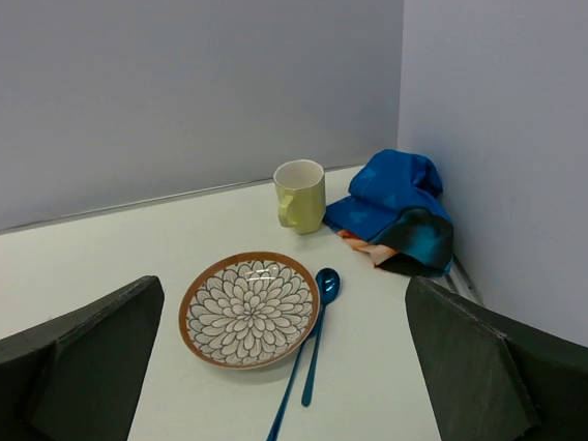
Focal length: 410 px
[request] If you stretched a string from the spoon seen at (324, 291) straight to the pale yellow mug seen at (300, 196), how long would it be?
[reply] 154 mm
[request] Pixel (479, 258) is how far from the camera?
[reply] 601 mm
[request] For this image, determine the depth of the pale yellow mug seen at (300, 196).
[reply] 651 mm
[request] Which is the more distant of pixel (331, 222) and the spoon seen at (324, 291)?
[reply] pixel (331, 222)
[request] Report the depth value at the brown-rimmed flower-patterned plate seen at (250, 309).
[reply] 613 mm
[request] Work out how far the crumpled blue placemat seen at (397, 208) is from the brown-rimmed flower-patterned plate seen at (250, 309).
[reply] 283 mm
[request] Relative to pixel (557, 399), how far back does the crumpled blue placemat seen at (397, 208) sit?
[reply] 600 mm
[request] Tell me the distance between the camera and pixel (3, 21).
[reply] 613 mm
